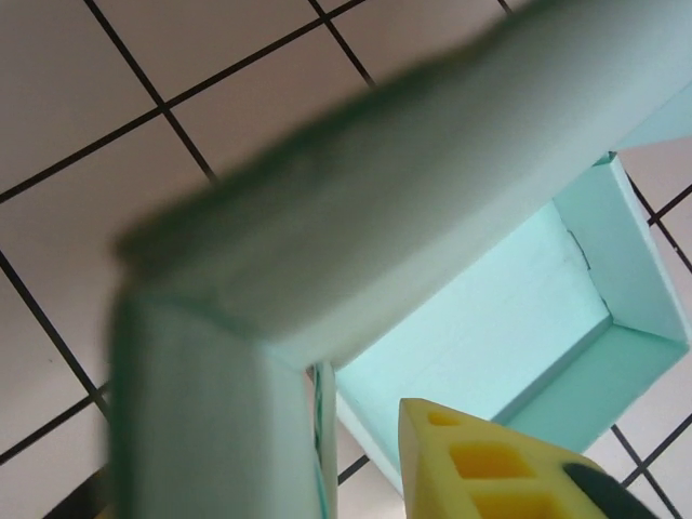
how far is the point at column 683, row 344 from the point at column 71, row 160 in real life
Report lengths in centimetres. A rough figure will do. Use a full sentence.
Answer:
As the crow flies, the point at column 71, row 160 to the point at column 683, row 344 is 32 cm.
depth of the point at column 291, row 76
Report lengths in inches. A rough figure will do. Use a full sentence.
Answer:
The z-distance from the camera to the point at column 291, row 76 is 9 in.
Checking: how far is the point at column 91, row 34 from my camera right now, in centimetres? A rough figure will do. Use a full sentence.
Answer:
Relative to the camera, the point at column 91, row 34 sits at a depth of 21 cm.
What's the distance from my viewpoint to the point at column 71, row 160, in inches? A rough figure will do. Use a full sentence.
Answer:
The depth of the point at column 71, row 160 is 8 in.
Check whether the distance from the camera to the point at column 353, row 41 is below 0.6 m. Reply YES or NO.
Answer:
YES.
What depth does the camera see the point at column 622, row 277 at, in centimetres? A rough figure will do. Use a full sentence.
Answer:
The depth of the point at column 622, row 277 is 22 cm.
